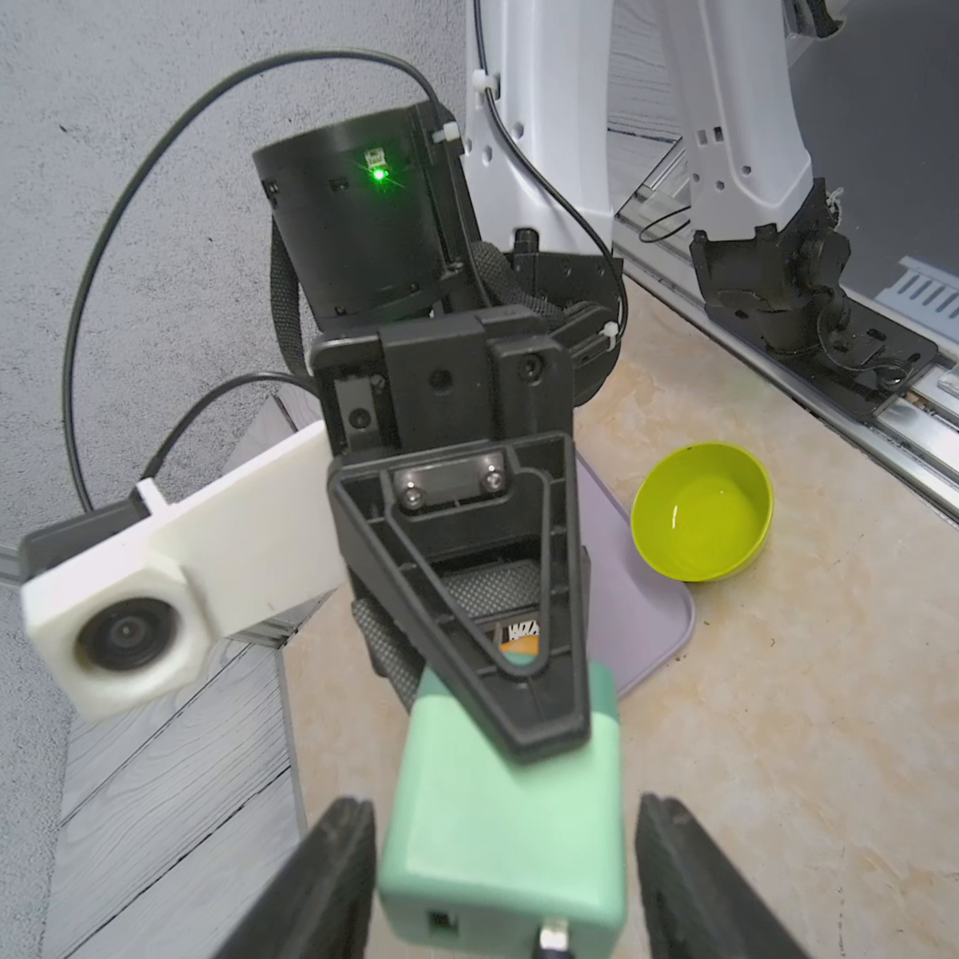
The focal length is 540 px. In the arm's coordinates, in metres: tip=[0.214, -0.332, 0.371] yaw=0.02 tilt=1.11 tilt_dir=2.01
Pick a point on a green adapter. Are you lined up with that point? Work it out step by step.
Green adapter: at (499, 855)
Spot straight below the gripper: (489, 814)
Offset right in the picture: about 0.008 m
Offset up in the picture: about -0.005 m
Picture right, in the arm's axes = (cos(yaw), sin(yaw)) = (cos(0.02), sin(0.02)) = (1.000, 0.020)
Picture up, in the arm's axes = (-sin(yaw), cos(yaw)) = (-0.020, 1.000)
Move = offset right * picture right + offset up * picture up = 0.008 * (1.000, 0.020) + (-0.005) * (-0.020, 1.000) = (0.008, -0.005) m
Target = tip + move = (0.214, -0.332) + (0.008, -0.005) = (0.222, -0.337) m
Length of the move = sqrt(0.008^2 + (-0.005)^2) = 0.009 m
Lined up (within 0.02 m)? 0.009 < 0.02, so yes
